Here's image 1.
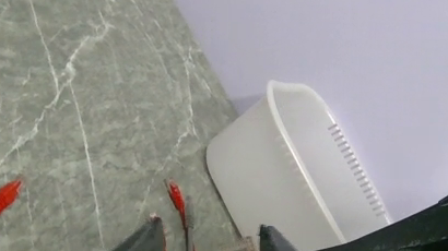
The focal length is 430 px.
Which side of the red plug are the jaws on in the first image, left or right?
right
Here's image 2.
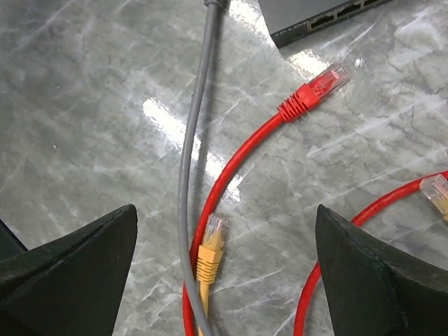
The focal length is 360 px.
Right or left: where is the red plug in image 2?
right
